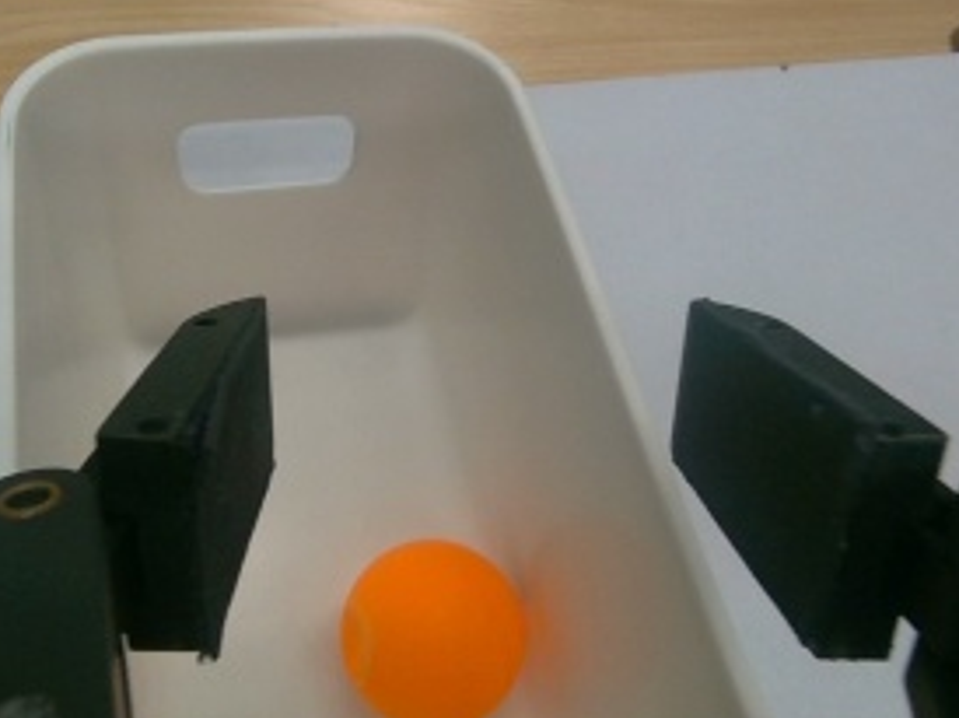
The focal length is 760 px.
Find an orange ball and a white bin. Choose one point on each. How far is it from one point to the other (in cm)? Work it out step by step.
Orange ball: at (439, 628), depth ~ 16.9 cm
White bin: at (260, 85), depth ~ 16.1 cm
Offset across the image ~ 12.5 cm
Depth offset = 16.9 - 16.1 = 0.8 cm
Total distance = sqrt(offset across the image**2 + depth offset**2) = sqrt(12.5**2 + 0.8**2) = 12.5 cm
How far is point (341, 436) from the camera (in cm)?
21.3
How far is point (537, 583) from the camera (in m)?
0.17
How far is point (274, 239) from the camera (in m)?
0.20
